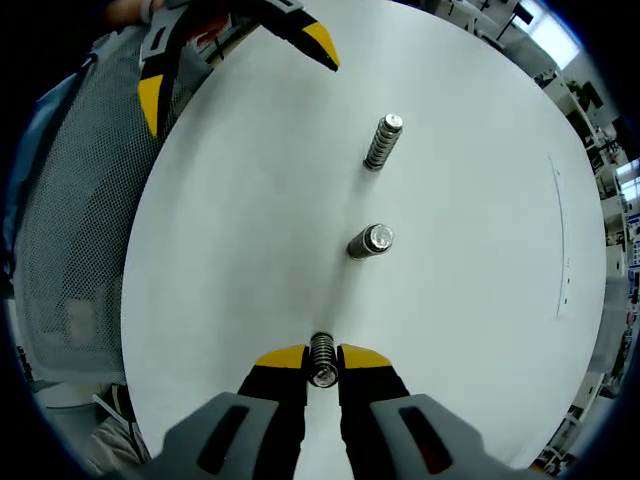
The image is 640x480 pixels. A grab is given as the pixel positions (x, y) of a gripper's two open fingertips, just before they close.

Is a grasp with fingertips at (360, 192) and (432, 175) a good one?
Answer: No

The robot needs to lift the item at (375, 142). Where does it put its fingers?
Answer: [[357, 134], [404, 158]]

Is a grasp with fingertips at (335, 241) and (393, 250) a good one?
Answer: Yes

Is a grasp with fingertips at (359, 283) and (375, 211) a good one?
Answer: Yes

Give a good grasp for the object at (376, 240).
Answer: [[336, 243], [391, 249]]

